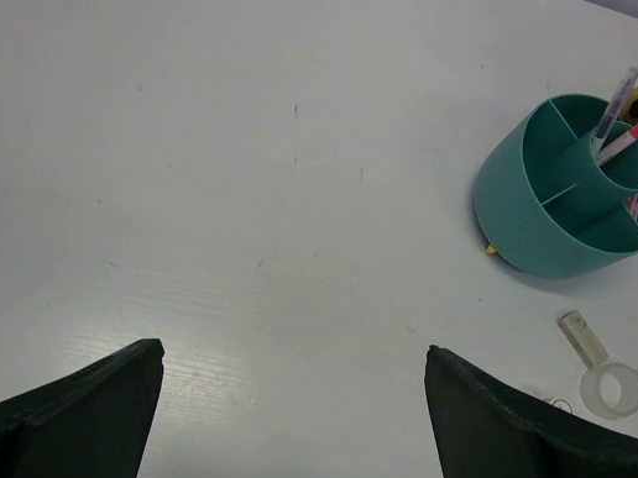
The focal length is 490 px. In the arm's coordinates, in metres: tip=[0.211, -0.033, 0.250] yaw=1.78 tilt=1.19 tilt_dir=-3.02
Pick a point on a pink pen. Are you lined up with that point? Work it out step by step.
Pink pen: pixel (627, 138)
Spot straight below the gripper: (230, 410)
Gap right in the image ~ 0.289 m
Gap up in the image ~ 0.211 m
Image right, in the arm's axes = (cos(yaw), sin(yaw)) = (cos(1.78), sin(1.78)) = (-0.208, 0.978)
Image up, in the arm's axes = (-sin(yaw), cos(yaw)) = (-0.978, -0.208)
Move = gap right * image right + gap up * image up = 0.289 * (-0.208, 0.978) + 0.211 * (-0.978, -0.208) = (-0.266, 0.239) m
Goal = tip + move = (0.211, -0.033) + (-0.266, 0.239) = (-0.055, 0.206) m
Distance to move = sqrt((-0.266)**2 + 0.239**2) = 0.358 m
Lined up (within 0.02 m)? 0.358 >= 0.02, so no
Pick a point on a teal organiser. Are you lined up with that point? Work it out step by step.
Teal organiser: pixel (531, 209)
Spot straight below the gripper: (230, 410)
Gap right in the image ~ 0.219 m
Gap up in the image ~ 0.156 m
Image right, in the arm's axes = (cos(yaw), sin(yaw)) = (cos(1.78), sin(1.78)) = (-0.208, 0.978)
Image up, in the arm's axes = (-sin(yaw), cos(yaw)) = (-0.978, -0.208)
Move = gap right * image right + gap up * image up = 0.219 * (-0.208, 0.978) + 0.156 * (-0.978, -0.208) = (-0.198, 0.182) m
Goal = tip + move = (0.211, -0.033) + (-0.198, 0.182) = (0.013, 0.149) m
Distance to move = sqrt((-0.198)**2 + 0.182**2) = 0.269 m
Lined up (within 0.02 m)? 0.269 >= 0.02, so no
